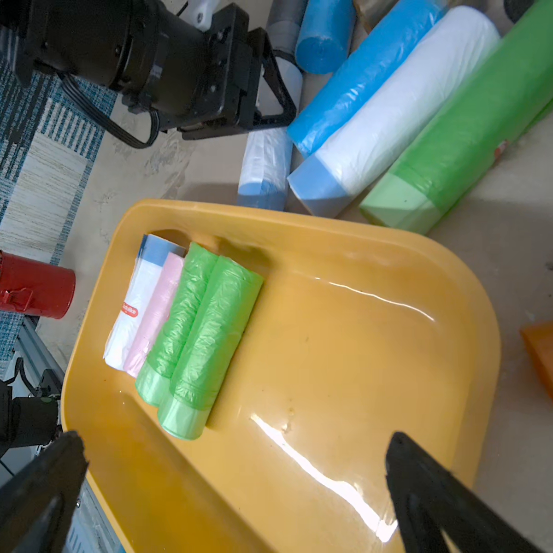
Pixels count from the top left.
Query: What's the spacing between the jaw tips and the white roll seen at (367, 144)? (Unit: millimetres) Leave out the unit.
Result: 209
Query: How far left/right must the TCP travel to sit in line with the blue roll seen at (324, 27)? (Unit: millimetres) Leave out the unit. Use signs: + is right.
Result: 78
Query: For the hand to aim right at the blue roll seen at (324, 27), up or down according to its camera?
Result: up
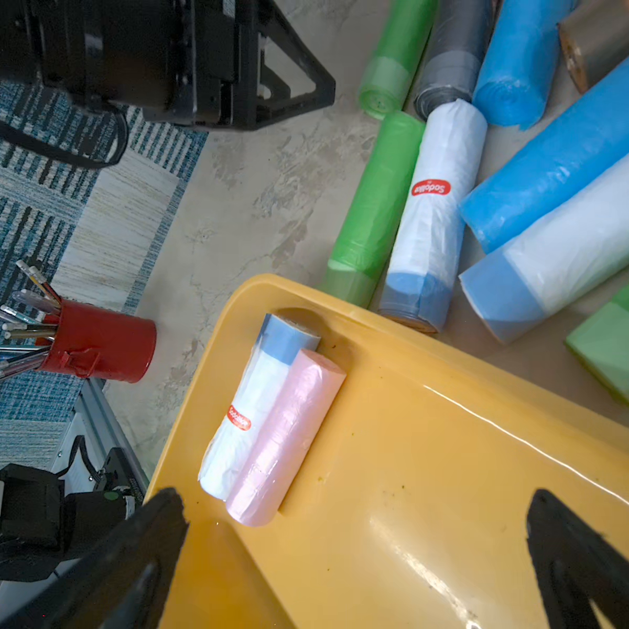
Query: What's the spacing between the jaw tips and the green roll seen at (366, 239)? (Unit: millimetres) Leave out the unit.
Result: 210
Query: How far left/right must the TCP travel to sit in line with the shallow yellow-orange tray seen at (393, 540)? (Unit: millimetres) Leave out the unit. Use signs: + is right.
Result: 25
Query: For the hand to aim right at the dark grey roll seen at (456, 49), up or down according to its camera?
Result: up
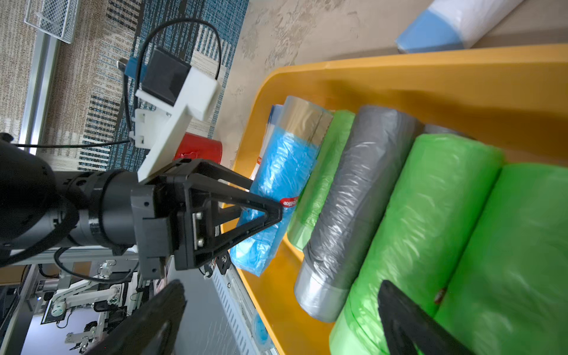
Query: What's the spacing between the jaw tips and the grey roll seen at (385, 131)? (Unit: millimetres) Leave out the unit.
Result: 109
